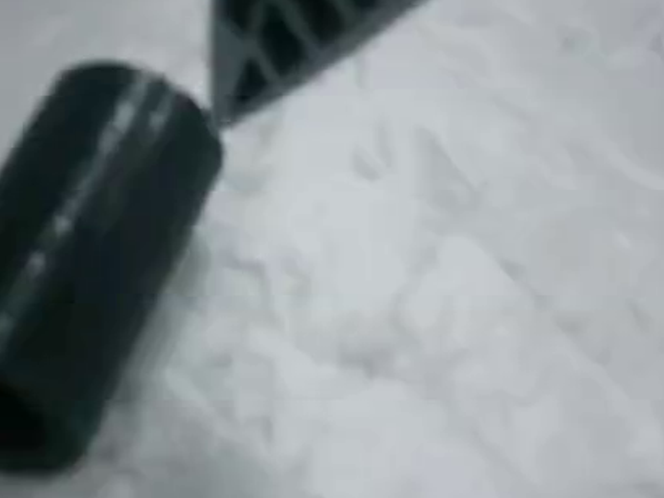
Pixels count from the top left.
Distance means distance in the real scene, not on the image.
Straight-line distance, the spot at pixel <323, 480> to the spot at pixel <526, 461>: 5.2 centimetres.
From the look of it, the spot at pixel <323, 480> is 17.7 centimetres from the camera.
The spot at pixel <351, 420> lies at roughly 17.9 centimetres from the camera.
From where the picture was taken, the spot at pixel <533, 425> is about 18.8 centimetres away.
The picture puts the spot at pixel <526, 461> at a depth of 18.7 centimetres.
